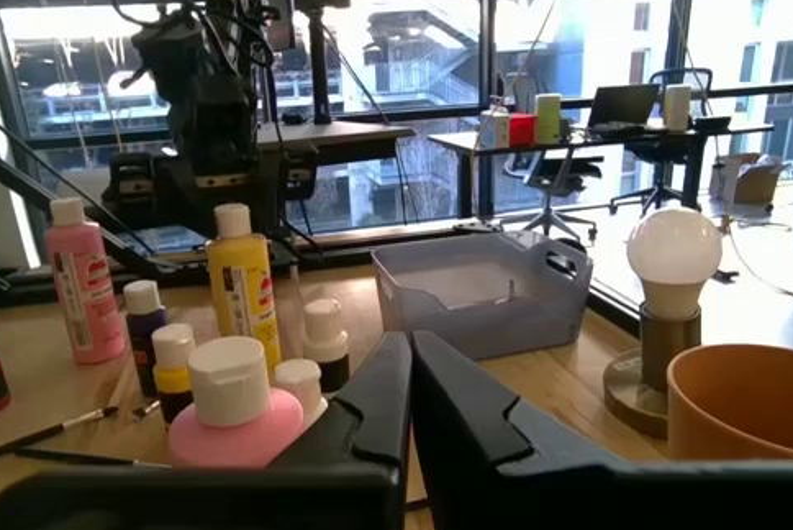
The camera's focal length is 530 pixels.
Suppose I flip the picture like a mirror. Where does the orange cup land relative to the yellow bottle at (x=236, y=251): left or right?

left

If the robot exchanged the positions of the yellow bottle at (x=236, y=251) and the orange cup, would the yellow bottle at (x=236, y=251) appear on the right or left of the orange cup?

right

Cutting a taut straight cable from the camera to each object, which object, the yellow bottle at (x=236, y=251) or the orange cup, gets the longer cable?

the yellow bottle

